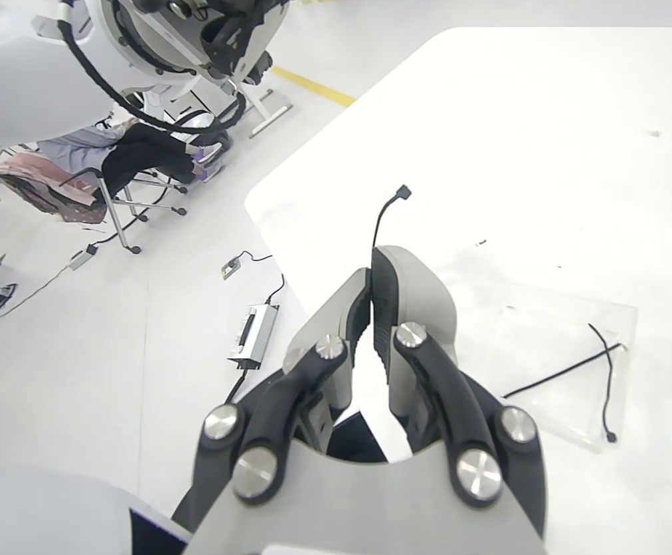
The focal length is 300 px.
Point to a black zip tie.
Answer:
(403,193)

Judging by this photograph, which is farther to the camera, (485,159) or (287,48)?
(287,48)

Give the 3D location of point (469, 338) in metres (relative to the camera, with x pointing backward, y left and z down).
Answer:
(-0.267, -0.127, 0.057)

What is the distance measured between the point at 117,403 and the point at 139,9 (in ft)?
6.463

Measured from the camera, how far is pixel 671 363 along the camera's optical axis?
184 mm

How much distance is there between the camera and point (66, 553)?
0.795 feet

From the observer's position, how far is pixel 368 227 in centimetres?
41.0

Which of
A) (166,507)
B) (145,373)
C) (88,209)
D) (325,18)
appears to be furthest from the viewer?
(325,18)

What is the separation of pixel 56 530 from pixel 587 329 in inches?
16.80

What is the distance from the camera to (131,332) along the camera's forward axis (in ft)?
6.619

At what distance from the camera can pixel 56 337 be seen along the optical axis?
254.2 centimetres

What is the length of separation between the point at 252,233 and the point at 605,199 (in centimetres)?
185.1

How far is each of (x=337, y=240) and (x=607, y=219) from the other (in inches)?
12.24

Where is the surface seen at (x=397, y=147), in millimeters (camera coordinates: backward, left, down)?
(-470, -104, -216)

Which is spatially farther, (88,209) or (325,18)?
(325,18)

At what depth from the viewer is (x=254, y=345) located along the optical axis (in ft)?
4.297

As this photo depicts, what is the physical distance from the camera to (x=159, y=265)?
7.718ft

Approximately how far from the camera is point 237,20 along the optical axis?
0.140 meters

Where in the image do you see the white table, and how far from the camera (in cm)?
(552, 134), 32.6 cm
